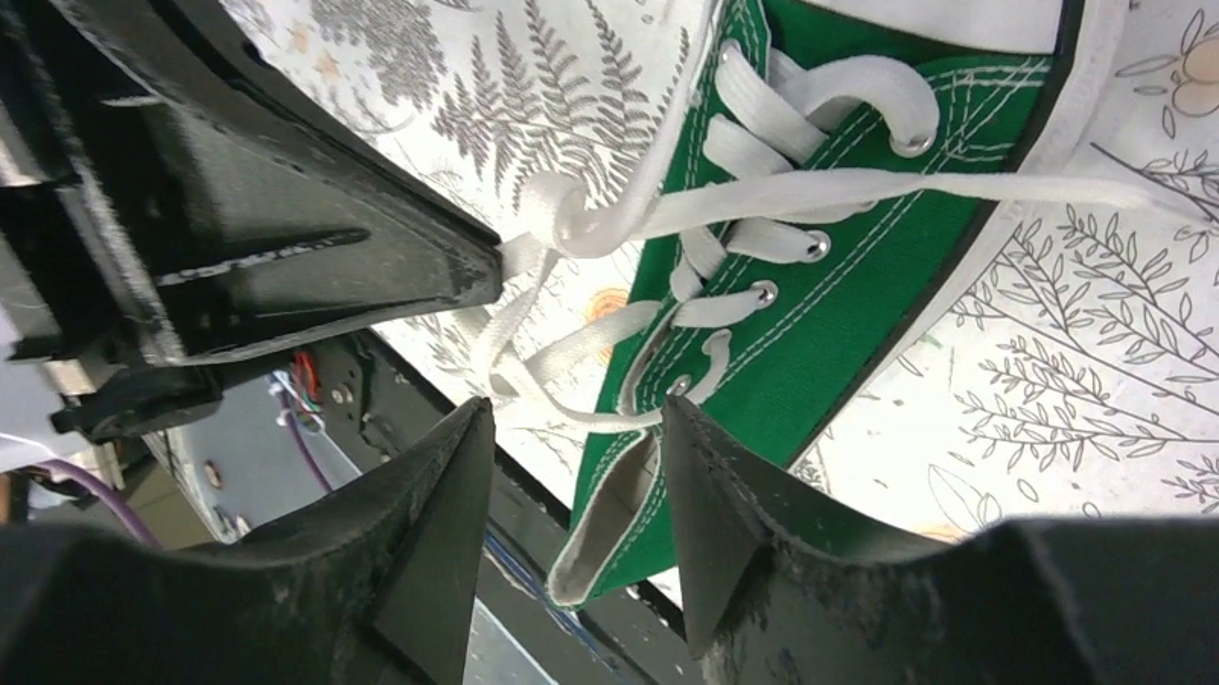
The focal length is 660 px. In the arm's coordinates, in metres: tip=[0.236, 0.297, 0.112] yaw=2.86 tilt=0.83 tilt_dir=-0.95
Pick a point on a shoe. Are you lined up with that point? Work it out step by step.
Shoe: at (871, 137)
Spot straight below the gripper: (682, 346)
Error right in the image: about 0.036 m
Error up in the image: about 0.056 m
Image right, in the arm's axes = (cos(yaw), sin(yaw)) = (cos(2.86), sin(2.86)) = (-0.961, 0.278)
Image up, in the arm's axes = (-sin(yaw), cos(yaw)) = (-0.278, -0.961)
Move = error right * image right + error up * image up = 0.036 * (-0.961, 0.278) + 0.056 * (-0.278, -0.961) = (-0.050, -0.044) m
Target = tip + move = (0.236, 0.297) + (-0.050, -0.044) = (0.186, 0.253) m
Distance to move = sqrt((-0.050)^2 + (-0.044)^2) = 0.067 m
Lined up (within 0.02 m)? 0.067 >= 0.02, so no
